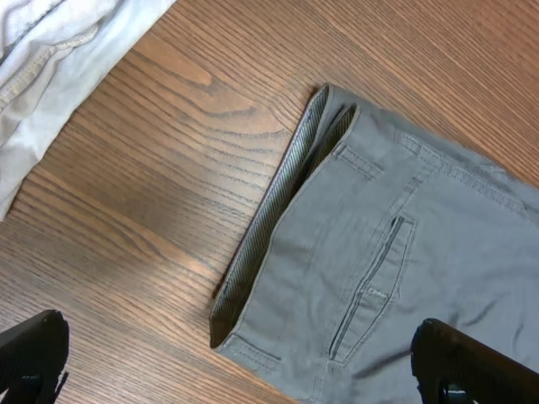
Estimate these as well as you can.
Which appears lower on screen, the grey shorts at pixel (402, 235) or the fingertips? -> The fingertips are lower in the image.
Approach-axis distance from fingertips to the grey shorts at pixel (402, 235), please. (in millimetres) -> 206 millimetres more.
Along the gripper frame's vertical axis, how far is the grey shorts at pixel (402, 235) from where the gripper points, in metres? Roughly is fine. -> It's 0.09 metres down.
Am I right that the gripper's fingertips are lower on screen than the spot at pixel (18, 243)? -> Yes.
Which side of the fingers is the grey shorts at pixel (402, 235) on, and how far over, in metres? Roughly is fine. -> Approximately 0.14 metres to the right.
